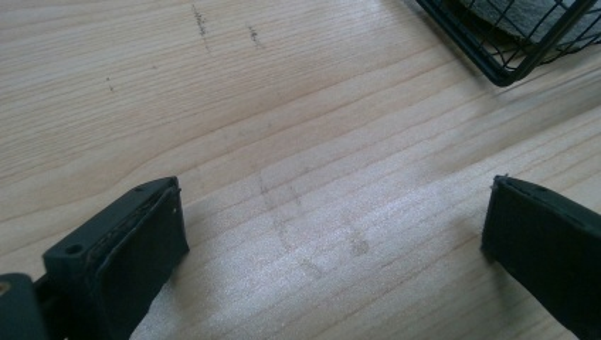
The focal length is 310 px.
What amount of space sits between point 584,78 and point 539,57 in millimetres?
45

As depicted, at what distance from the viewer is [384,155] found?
110 mm

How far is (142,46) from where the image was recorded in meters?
0.14

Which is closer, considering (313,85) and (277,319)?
(277,319)

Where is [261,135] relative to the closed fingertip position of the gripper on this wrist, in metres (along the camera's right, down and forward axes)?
(-0.024, -0.020, 0.001)

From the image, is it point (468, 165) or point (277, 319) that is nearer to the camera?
point (277, 319)

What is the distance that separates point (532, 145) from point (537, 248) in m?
0.06

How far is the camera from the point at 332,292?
9.0cm

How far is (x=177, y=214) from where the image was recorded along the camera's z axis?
0.262 ft

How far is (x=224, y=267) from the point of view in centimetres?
9.3

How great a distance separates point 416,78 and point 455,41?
23 millimetres

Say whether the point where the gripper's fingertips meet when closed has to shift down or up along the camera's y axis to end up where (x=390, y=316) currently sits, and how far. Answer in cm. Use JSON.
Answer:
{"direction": "down", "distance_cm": 3.4}

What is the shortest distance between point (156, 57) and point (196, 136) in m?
0.05

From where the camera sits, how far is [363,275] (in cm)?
9.2

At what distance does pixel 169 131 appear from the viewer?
0.12 metres

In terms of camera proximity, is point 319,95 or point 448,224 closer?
point 448,224

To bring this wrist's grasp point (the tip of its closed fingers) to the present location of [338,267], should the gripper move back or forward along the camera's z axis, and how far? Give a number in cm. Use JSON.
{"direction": "back", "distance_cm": 2.1}

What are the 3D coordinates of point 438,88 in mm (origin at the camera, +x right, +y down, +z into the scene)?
(56, -33, 124)

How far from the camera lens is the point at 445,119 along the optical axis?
0.384ft

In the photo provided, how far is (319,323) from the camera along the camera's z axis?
8.6 centimetres

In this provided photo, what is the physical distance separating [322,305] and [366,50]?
104mm

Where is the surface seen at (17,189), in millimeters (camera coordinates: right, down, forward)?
(-97, 6, 104)

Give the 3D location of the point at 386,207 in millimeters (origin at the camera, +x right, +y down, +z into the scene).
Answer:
(28, 12, 101)

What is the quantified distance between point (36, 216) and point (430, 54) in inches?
6.32

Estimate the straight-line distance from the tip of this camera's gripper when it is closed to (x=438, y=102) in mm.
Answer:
57
